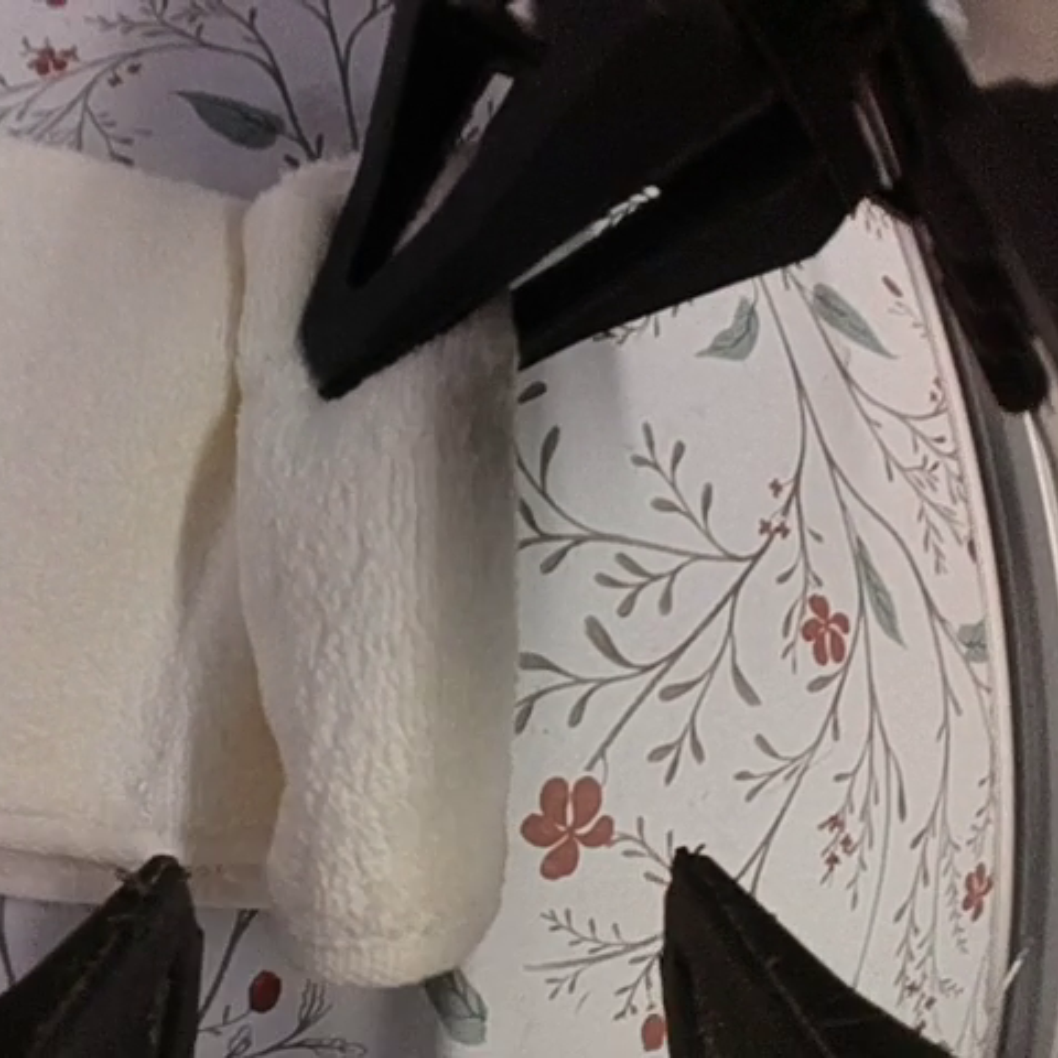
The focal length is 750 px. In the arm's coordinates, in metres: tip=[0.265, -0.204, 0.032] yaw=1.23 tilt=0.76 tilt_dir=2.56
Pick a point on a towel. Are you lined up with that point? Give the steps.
Towel: at (93, 600)
Where the gripper would land if lowered vertically: (430, 898)
Gap right in the picture ≈ -0.053 m
Gap up in the picture ≈ 0.044 m
Picture right, in the arm's axes = (cos(yaw), sin(yaw)) = (cos(1.23), sin(1.23)) = (0.334, 0.942)
Picture up, in the arm's axes = (-sin(yaw), cos(yaw)) = (-0.942, 0.334)
Move = gap right × picture right + gap up × picture up = -0.053 × (0.334, 0.942) + 0.044 × (-0.942, 0.334) = (-0.059, -0.035) m
Target = tip + move = (0.265, -0.204) + (-0.059, -0.035) = (0.206, -0.239) m
Distance to move = √((-0.059)² + (-0.035)²) = 0.069 m
Lined up (within 0.02 m)? 0.069 ≥ 0.02, so no
